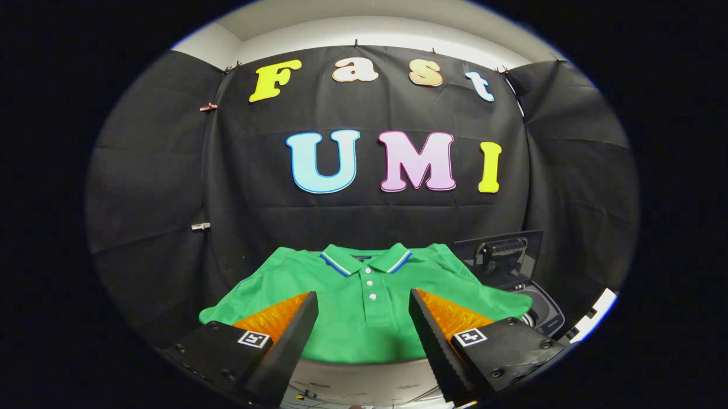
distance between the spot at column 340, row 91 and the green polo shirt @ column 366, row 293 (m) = 0.923
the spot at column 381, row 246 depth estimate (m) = 0.883
